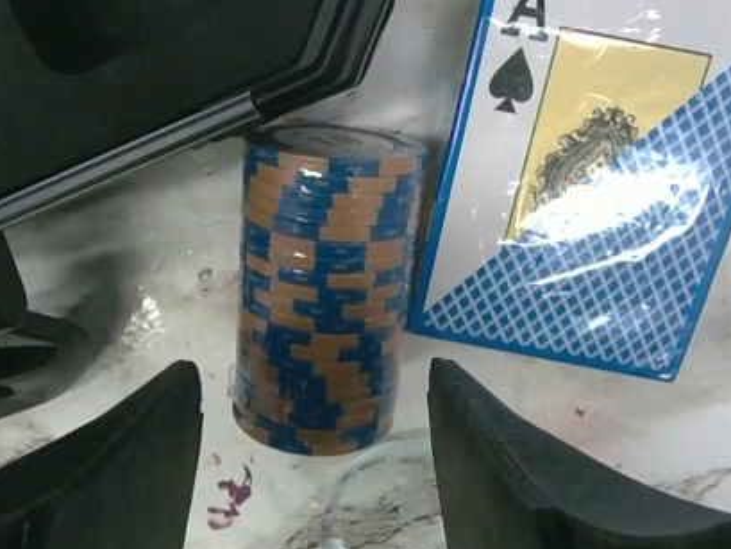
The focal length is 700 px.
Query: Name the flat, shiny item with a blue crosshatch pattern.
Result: A pack of playing cards
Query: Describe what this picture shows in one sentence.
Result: A gripper's two black fingers reach toward a wrapped stack of blue and tan poker chips on a marbled surface, with a pack of playing cards to the right and a black object at the upper left.
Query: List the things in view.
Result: There is a stack of poker chips, a pack of playing cards, a black object with a metal-like edge, a clear round-rimmed object and two black gripper fingers on a marbled surface.
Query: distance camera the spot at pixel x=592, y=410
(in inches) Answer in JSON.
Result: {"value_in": 8}
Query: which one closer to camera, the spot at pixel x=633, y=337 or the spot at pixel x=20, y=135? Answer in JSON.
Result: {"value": "spot at pixel x=20, y=135"}
